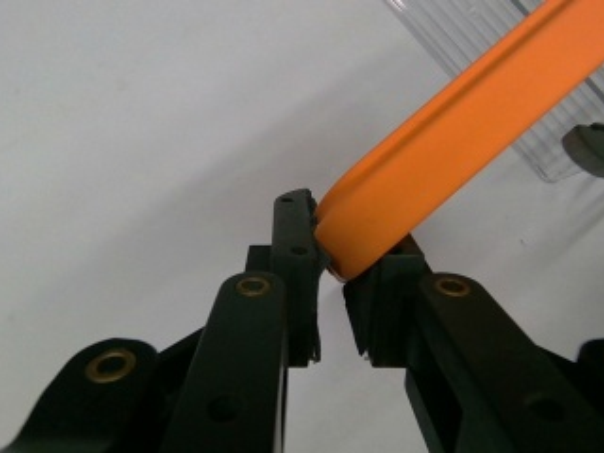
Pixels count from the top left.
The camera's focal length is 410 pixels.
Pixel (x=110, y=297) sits 23.9 cm from the camera.
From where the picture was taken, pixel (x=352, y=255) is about 9.2 cm away.
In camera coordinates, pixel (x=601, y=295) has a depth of 26.2 cm.
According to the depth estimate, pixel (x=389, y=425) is 23.8 cm from the camera.
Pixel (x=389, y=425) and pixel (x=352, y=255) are 18.7 cm apart.
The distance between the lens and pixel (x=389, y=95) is 27.5 cm.
